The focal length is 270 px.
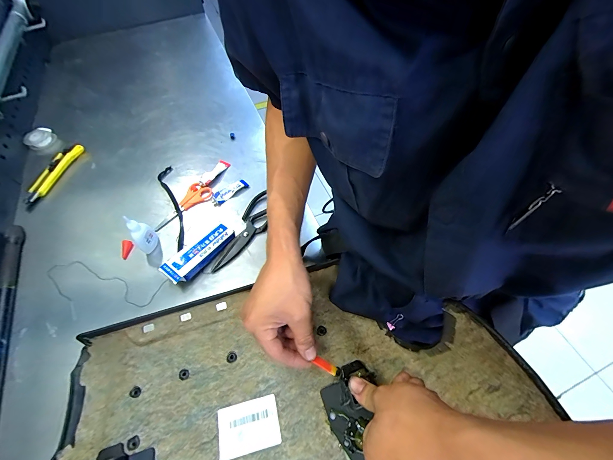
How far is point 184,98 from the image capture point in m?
0.749

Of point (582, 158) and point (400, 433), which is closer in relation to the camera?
point (582, 158)

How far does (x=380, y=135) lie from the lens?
18.5 centimetres

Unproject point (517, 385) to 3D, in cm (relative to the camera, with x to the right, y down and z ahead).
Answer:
(17.7, 13.1, 22.7)

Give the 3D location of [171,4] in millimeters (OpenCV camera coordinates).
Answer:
(-497, -826, 991)

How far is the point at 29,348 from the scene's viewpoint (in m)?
0.394

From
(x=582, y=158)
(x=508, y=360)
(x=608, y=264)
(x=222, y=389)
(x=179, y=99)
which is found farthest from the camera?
(x=179, y=99)

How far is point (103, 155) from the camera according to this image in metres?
0.612

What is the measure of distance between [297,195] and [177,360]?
261 millimetres

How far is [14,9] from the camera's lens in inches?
27.75

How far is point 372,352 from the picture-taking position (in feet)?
1.211

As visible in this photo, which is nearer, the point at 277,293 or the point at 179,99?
the point at 277,293

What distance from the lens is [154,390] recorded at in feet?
1.088

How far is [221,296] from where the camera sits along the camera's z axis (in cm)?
36.7

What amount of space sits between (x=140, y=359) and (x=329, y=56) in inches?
15.66

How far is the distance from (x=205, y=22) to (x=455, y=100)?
1171 millimetres

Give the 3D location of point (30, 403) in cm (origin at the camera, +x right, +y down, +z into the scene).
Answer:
(-37.2, 23.4, 36.3)

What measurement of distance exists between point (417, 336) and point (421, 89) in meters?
0.343

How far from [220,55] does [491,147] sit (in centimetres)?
100.5

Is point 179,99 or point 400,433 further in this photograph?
point 179,99

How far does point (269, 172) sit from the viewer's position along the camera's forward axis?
36.4cm

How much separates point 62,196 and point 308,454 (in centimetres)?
62.6

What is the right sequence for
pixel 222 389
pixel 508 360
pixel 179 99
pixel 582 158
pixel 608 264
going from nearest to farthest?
pixel 582 158 → pixel 608 264 → pixel 508 360 → pixel 222 389 → pixel 179 99
